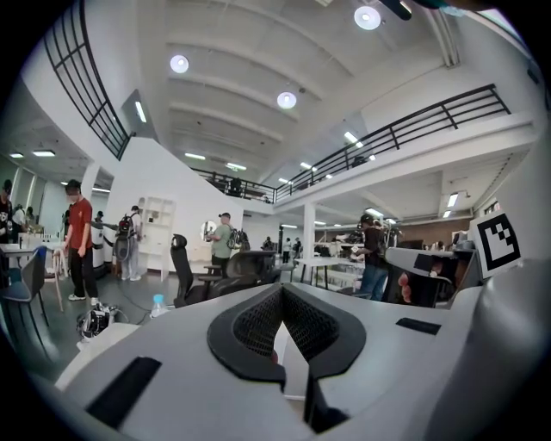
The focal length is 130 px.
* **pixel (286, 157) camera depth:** 5.54 m.
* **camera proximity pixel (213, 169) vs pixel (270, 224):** Pixel (270, 224).
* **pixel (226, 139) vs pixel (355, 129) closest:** Pixel (355, 129).
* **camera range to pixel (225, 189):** 5.15 m.
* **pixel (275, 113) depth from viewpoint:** 4.34 m.
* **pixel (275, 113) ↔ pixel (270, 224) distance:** 4.91 m.
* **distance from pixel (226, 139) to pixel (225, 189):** 2.67 m.
